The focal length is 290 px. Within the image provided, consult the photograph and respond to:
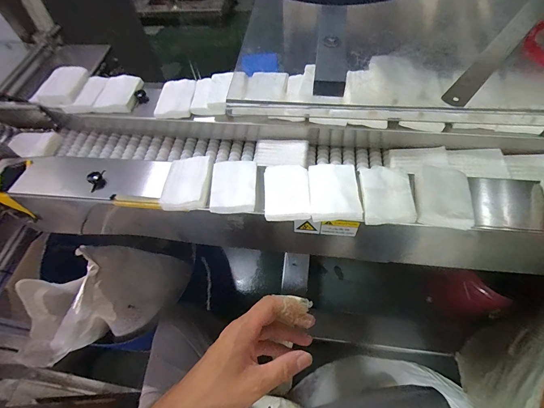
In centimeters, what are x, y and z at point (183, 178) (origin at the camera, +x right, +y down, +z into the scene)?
(-14.6, -4.2, 48.1)

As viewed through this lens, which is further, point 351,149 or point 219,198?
point 351,149

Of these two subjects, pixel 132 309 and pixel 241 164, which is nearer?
pixel 241 164

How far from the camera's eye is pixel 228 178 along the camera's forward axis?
1.575 ft

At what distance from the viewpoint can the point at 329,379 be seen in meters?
1.135

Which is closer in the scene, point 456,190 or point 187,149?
point 456,190

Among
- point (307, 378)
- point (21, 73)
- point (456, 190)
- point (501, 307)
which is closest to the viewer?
point (456, 190)

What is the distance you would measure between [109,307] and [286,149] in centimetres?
55.3

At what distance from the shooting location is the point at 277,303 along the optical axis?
0.340 m

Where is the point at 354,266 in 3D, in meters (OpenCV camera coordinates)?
(0.364, 0.278, 1.291)

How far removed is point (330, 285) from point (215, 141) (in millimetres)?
954

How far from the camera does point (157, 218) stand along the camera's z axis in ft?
3.029

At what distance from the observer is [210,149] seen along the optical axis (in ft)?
2.059

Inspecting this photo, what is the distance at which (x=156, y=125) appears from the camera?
2.203 feet

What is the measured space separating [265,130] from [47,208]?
0.449m

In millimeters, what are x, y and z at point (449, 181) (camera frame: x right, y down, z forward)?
(273, -35, 451)

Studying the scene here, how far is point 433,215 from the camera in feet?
1.393

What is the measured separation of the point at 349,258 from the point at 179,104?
0.995 meters

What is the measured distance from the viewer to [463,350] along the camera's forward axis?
3.227 feet

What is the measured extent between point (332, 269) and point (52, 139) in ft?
3.710

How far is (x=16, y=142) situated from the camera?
66.9 centimetres

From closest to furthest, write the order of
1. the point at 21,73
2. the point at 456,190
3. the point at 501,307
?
the point at 456,190, the point at 21,73, the point at 501,307

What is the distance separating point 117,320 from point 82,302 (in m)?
0.109
